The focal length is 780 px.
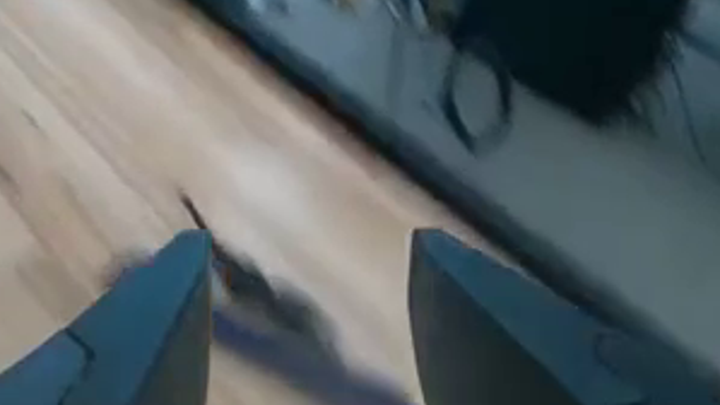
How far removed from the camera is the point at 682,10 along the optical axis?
237.3 cm

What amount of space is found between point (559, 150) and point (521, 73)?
1.154ft

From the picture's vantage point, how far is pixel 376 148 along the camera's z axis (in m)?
0.575

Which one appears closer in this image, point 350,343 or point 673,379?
point 673,379

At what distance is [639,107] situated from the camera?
9.126ft

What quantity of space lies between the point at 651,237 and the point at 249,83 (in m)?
1.839

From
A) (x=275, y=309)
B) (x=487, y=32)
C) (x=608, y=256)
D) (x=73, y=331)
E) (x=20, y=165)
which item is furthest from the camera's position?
(x=487, y=32)

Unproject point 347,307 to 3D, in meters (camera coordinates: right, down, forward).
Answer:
(-0.009, 0.058, 0.454)

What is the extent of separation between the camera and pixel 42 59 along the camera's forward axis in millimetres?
530

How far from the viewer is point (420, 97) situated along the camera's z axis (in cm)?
239.4

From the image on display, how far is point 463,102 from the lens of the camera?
2.361 m

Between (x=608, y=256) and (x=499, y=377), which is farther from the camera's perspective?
(x=608, y=256)

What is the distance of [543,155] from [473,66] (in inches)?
13.75

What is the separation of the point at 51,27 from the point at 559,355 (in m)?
0.569

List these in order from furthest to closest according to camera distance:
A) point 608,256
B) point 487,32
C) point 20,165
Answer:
point 487,32, point 608,256, point 20,165

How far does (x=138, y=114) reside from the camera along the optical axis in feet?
1.706

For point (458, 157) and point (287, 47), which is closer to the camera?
point (287, 47)

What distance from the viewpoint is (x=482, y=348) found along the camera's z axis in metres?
0.086

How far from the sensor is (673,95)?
293.4cm

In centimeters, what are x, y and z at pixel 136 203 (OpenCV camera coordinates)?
(-13.4, 0.1, 45.6)

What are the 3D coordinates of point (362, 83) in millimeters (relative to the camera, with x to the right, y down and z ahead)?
(2, -359, 2350)

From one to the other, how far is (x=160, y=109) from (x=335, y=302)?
191 mm
